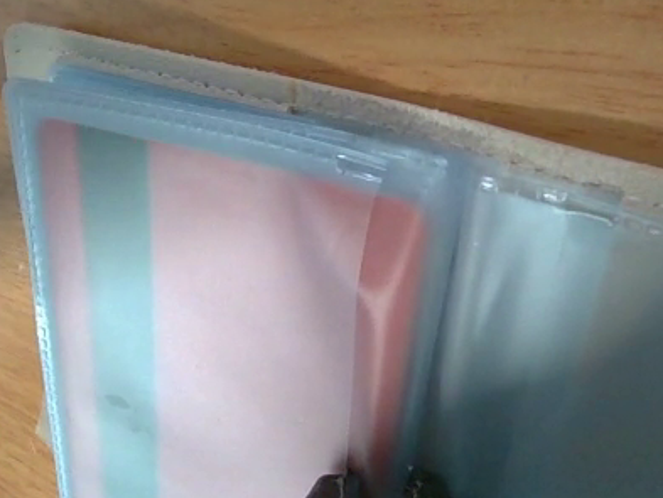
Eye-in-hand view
* **lens-to-point at (284, 478) distance:** 96 mm
* **viewer distance to the point at (398, 456):** 84 mm
* **more remote of the point at (39, 245) and the point at (400, 48):** The point at (39, 245)
* **the point at (277, 399)/the point at (564, 54) farther from lens:** The point at (277, 399)
* **camera depth of the point at (436, 21):** 74 mm
